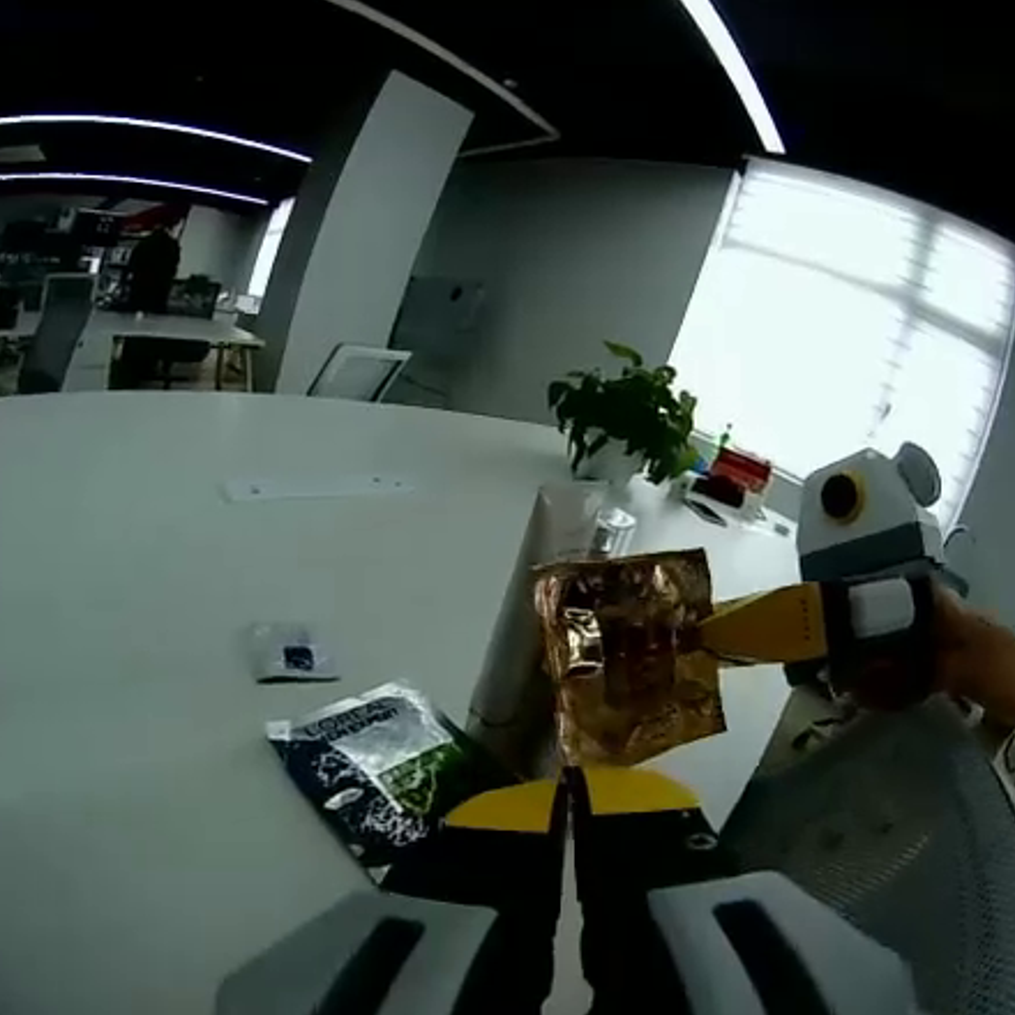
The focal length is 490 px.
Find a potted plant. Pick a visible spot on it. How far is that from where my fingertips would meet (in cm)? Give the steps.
Where the fingertips would meet: pixel (538, 731), depth ≈ 12.4 cm
Potted plant: pixel (626, 423), depth ≈ 107.4 cm
Forward = object depth - fingertip depth = 107.4 - 12.4 = 95.0 cm
Right of the fingertips ≈ 18.0 cm
Down from the fingertips ≈ -32.2 cm
Straight-line distance = √(forward² + right² + down²) = √(95.0² + 18.0² + (-32.2)²) = 101.9 cm
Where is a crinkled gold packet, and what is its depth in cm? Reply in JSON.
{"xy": [637, 683], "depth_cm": 14.1}
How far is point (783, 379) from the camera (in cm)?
223.9
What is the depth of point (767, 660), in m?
0.14
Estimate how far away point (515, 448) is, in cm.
125.3
